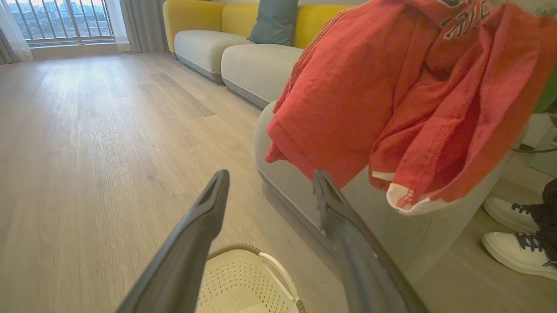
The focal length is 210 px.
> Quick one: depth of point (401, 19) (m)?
approximately 0.164 meters
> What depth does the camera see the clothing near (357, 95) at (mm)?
approximately 186 millimeters
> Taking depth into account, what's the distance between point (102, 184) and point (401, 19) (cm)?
approximately 98.4 centimeters
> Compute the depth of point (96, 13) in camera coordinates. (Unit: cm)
approximately 255.0 centimeters
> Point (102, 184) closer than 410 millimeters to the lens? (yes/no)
no
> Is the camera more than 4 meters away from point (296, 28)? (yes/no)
no
